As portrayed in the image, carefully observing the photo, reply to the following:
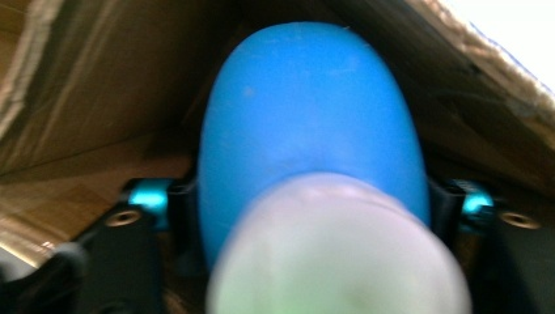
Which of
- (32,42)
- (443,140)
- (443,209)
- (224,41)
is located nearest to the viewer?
(32,42)

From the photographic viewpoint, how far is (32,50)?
0.063m

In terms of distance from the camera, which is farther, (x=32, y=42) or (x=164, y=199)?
(x=164, y=199)

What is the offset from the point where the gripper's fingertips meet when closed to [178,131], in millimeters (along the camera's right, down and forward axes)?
(-79, -25, 86)

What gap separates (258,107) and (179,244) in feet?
0.153

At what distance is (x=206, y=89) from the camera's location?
0.682 ft

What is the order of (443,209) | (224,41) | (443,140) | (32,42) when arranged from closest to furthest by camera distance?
(32,42) < (443,209) < (443,140) < (224,41)

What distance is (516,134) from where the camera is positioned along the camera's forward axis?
0.079 metres

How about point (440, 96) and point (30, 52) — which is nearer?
point (30, 52)

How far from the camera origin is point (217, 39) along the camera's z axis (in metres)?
0.177

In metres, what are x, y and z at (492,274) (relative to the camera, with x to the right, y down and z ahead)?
(0.050, 0.027, 0.065)

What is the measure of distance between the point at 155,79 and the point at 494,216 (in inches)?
5.34

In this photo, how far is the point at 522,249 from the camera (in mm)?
64

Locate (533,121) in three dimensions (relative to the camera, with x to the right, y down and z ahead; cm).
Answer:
(6.2, -0.9, 6.8)

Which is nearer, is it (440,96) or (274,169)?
(274,169)

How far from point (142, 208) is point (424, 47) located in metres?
0.087

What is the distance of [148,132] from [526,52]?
0.270 metres

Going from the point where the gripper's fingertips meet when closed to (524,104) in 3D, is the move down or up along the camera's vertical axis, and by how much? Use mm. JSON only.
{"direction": "up", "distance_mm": 20}

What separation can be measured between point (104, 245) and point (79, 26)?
53 millimetres

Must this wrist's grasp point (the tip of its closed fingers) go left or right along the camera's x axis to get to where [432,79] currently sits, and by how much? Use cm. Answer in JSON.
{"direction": "right", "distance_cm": 3.8}

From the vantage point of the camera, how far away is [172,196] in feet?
0.271

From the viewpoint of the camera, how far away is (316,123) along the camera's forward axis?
0.248ft

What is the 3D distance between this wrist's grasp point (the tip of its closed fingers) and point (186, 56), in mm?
90

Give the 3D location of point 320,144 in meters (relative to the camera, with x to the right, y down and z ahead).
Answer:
(0.011, -0.003, 0.074)

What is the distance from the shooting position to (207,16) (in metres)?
0.141

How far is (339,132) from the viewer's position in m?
0.075
